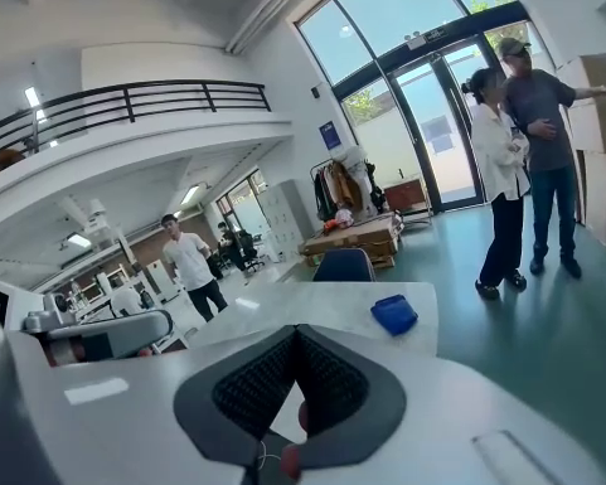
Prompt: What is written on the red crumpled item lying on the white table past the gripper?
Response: It's blue, and no writing is readable.

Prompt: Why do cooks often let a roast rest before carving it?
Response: So it keeps more of its juices

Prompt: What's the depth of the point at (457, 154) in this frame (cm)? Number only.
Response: 220

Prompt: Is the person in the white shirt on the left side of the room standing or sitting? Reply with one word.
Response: Standing

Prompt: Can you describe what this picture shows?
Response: A gripper is held over a white table in a bright, high-ceilinged workspace with a green floor, with people standing around, a clothes rack, and glass doors at the back.

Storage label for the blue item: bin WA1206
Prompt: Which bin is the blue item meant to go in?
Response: Bin WA1206

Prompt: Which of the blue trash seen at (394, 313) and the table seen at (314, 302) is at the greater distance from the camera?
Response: table

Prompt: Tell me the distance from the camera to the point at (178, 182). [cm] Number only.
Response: 321

